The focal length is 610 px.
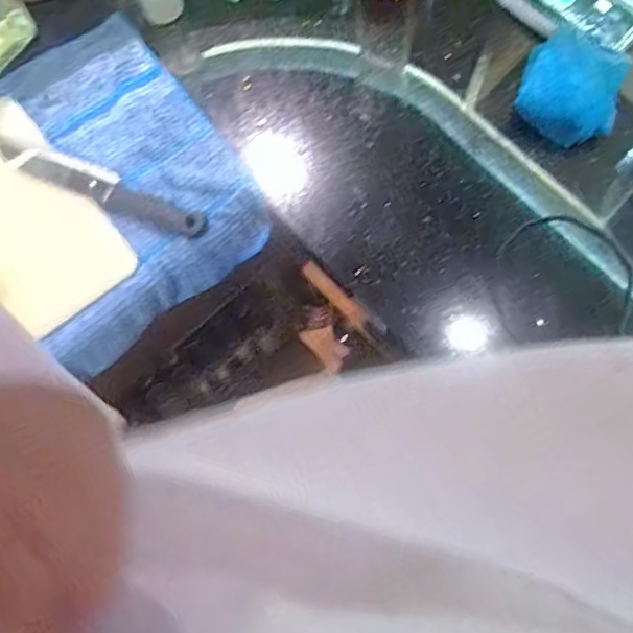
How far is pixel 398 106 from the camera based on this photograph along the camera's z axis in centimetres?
101.6

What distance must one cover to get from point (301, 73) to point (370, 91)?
0.120 metres

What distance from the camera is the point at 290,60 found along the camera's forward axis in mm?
1020

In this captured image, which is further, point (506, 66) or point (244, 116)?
point (244, 116)

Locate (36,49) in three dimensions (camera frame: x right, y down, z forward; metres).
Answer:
(-0.311, -0.297, 0.690)

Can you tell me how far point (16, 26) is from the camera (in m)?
0.690

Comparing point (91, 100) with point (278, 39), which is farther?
point (278, 39)

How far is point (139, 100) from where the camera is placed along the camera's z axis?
675 millimetres

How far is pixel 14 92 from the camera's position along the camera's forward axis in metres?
0.677

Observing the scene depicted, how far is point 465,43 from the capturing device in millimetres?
924

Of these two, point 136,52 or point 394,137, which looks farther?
point 394,137

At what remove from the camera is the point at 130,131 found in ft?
2.192

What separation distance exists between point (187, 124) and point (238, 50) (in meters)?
0.429

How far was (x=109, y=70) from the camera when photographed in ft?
2.229

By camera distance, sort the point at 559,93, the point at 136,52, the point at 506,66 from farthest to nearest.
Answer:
the point at 506,66, the point at 136,52, the point at 559,93

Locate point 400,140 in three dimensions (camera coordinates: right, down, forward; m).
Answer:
(0.145, -0.304, 1.048)

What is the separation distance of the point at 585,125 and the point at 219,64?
65.0 centimetres

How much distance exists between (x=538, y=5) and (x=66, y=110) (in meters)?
0.541

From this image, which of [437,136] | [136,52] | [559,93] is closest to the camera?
[559,93]

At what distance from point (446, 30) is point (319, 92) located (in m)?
0.230

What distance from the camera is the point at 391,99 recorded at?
101.4 cm

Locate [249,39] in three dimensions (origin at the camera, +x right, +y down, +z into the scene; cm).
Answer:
(-11.0, -45.8, 101.4)

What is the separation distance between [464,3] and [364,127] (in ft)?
0.818
